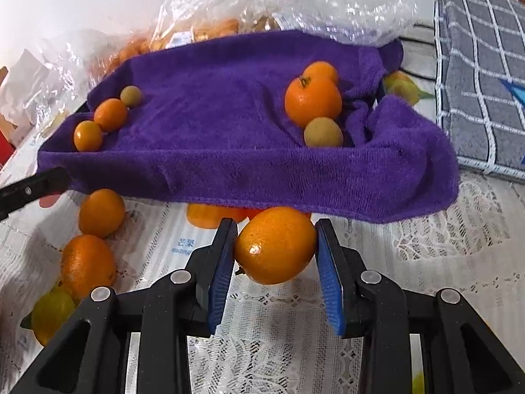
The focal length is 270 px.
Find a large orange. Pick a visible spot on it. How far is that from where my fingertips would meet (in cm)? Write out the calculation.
Where the fingertips would meet: at (277, 231), depth ≈ 12.9 cm
Large orange: at (276, 245), depth ≈ 10.2 cm
Forward = object depth - fingertip depth = 10.2 - 12.9 = -2.7 cm
Right of the fingertips ≈ -0.1 cm
Down from the fingertips ≈ -0.2 cm
Straight-line distance = √(forward² + right² + down²) = √((-2.7)² + (-0.1)² + (-0.2)²) = 2.7 cm
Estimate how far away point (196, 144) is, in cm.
21.5
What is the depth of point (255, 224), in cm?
10.9
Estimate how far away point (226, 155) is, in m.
0.149
